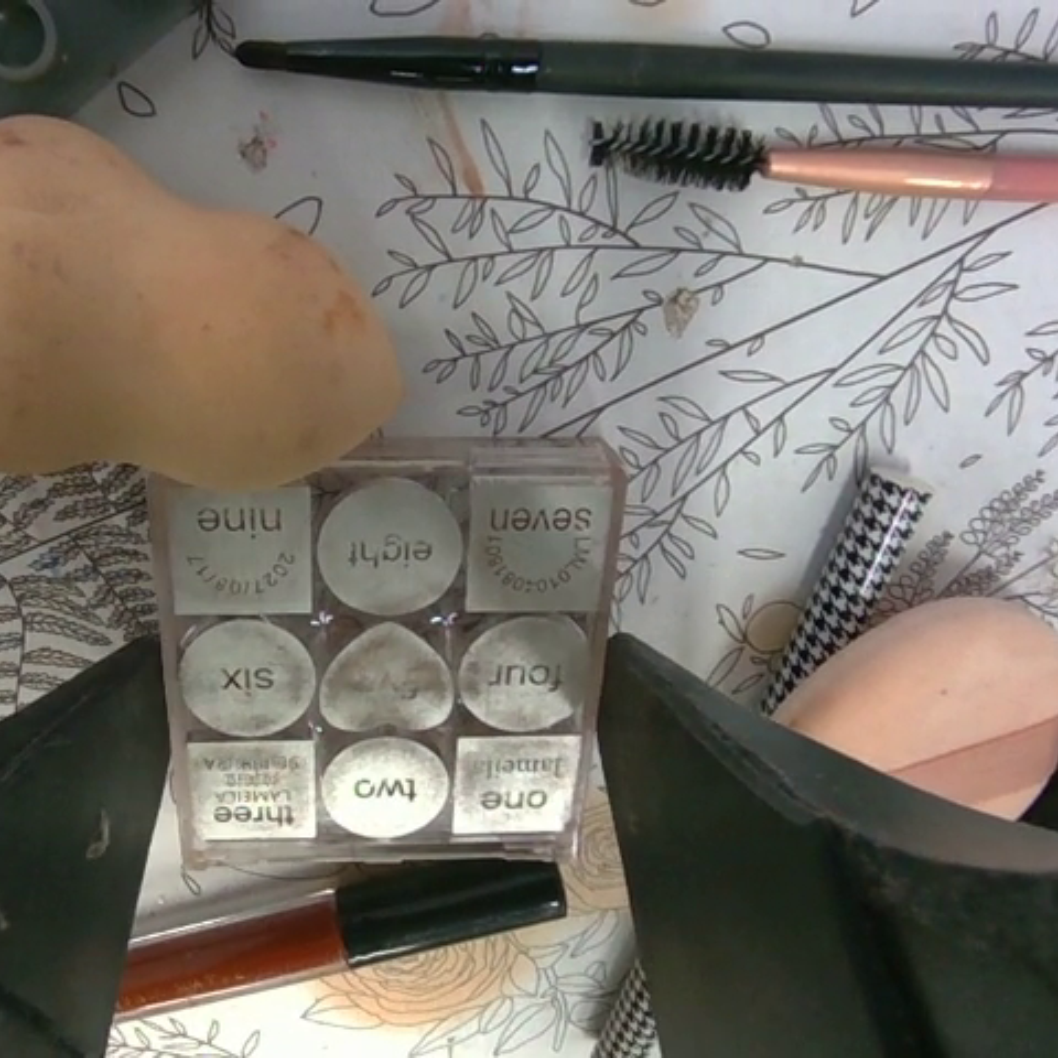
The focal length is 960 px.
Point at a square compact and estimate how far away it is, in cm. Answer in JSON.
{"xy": [389, 589], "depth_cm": 12.6}
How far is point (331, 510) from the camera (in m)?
0.121
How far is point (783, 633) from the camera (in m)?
0.155
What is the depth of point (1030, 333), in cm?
13.5
